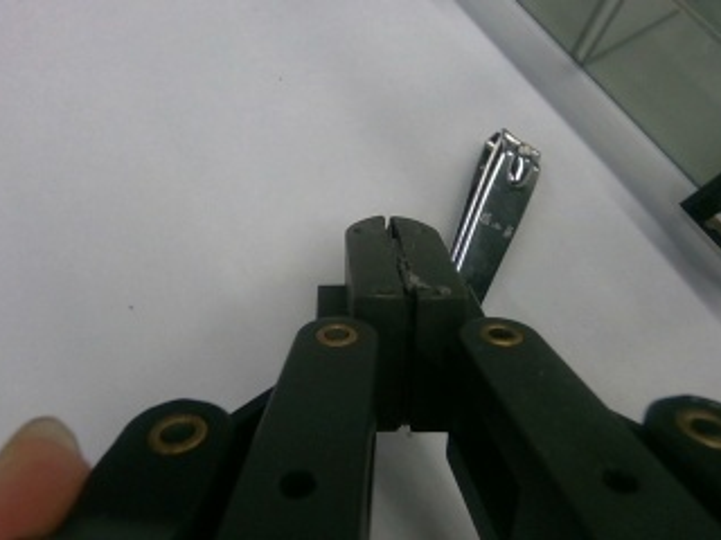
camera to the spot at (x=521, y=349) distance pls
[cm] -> 6.9
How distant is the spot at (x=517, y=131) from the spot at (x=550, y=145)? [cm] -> 0.9
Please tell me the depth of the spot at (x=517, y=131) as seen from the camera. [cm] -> 12.7
